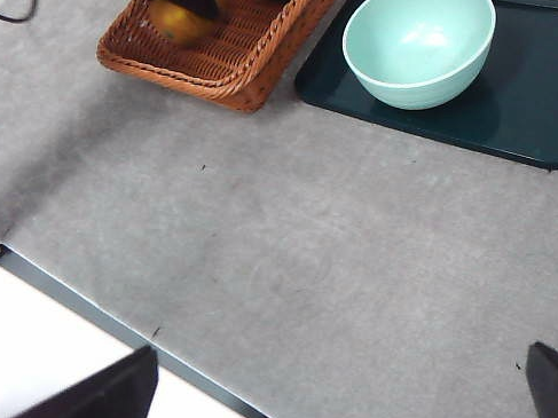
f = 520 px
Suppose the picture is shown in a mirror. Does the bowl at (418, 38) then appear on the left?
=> Yes.
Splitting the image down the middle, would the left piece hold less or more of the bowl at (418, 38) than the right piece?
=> Less.
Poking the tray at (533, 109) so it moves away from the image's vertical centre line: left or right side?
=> Left.
